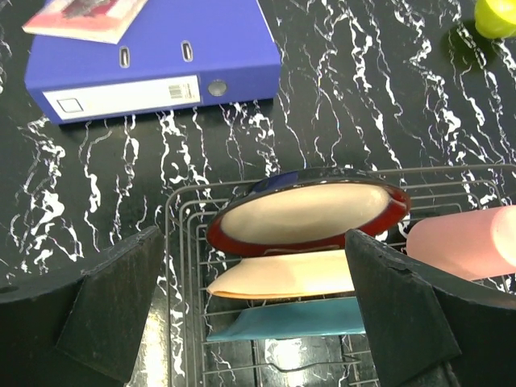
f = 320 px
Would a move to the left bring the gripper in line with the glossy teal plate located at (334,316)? no
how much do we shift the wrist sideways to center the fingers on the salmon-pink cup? right: 8.3 in
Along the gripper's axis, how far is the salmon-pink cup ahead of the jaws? 3.2 in
